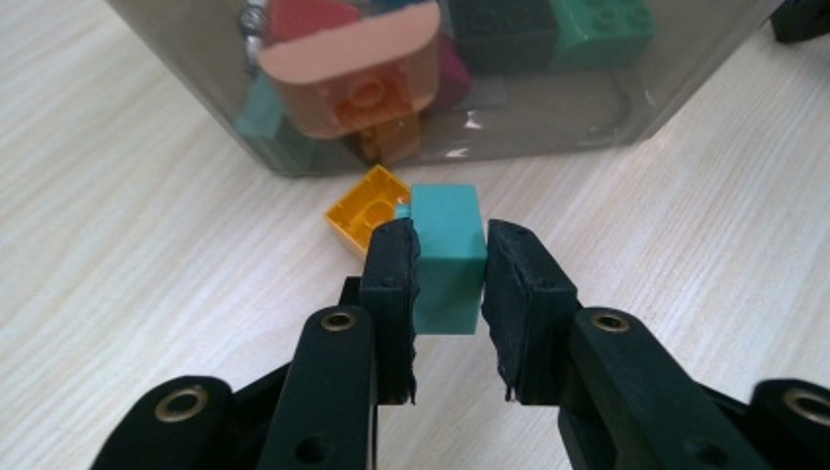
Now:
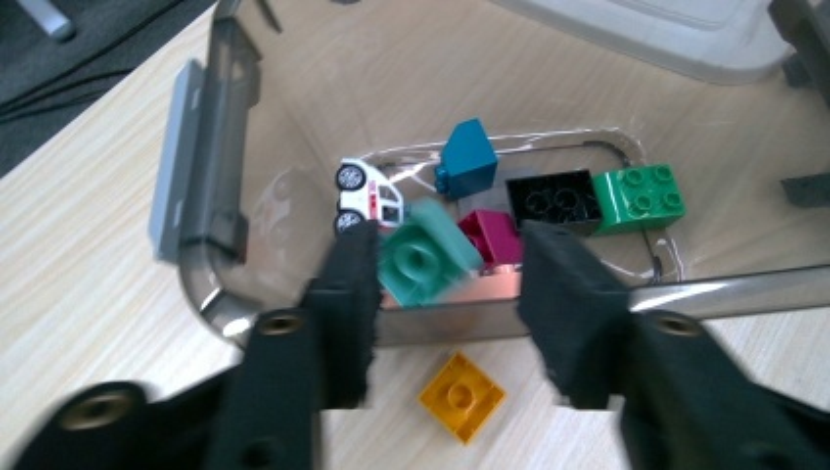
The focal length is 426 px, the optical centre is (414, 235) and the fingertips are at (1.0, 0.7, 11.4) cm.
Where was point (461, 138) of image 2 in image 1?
out of view
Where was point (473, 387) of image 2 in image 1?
[394, 204]
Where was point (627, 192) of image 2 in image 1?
[587, 7]
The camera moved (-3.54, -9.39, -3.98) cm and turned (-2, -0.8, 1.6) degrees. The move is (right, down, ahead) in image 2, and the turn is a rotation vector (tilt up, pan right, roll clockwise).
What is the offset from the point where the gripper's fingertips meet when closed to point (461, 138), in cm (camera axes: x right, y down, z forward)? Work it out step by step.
Same point in image 1: out of view, so can't triangulate
Depth ≈ 24.4 cm
Right of the camera = (x − centre x) × depth ÷ focal length = (461 − 414) × 24.4 ÷ 426 = 2.7 cm
Down from the camera = (y − centre y) × depth ÷ focal length = (138 − 235) × 24.4 ÷ 426 = -5.6 cm
From the fingertips = (right, down, depth) − fingertips = (2.7, -5.6, 24.4) − (1.0, 0.7, 11.4) = (1.7, -6.3, 13.0) cm
Between the fingers? no
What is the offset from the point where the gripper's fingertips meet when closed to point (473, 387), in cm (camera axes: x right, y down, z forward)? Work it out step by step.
Same point in image 1: (394, 204)
Lens distortion: small
Without the rotation = (394, 204) rotated by (2, 0.8, -1.6) degrees = (399, 190)
Parallax in y = 190 − 387 = -197 px
Pixels from centre = 190 − 235 = -45 px
Depth = (focal length × move down − pixels from centre × move ahead) ÷ parallax = (426 × (-9.39) − (-45) × (-3.98)) ÷ (-197) = (-4000.14 − 179.1) ÷ (-197) = -4179.24 ÷ (-197) = 21.2 cm
Right of the camera = (x − centre x) × depth ÷ focal length = (473 − 414) × 21.2 ÷ 426 = 2.9 cm
Down from the camera = (y − centre y) × depth ÷ focal length = (387 − 235) × 21.2 ÷ 426 = 7.6 cm
From the fingertips = (right, down, depth) − fingertips = (2.9, 7.6, 21.2) − (1.0, 0.7, 11.4) = (1.9, 6.9, 9.8) cm
Between the fingers? no
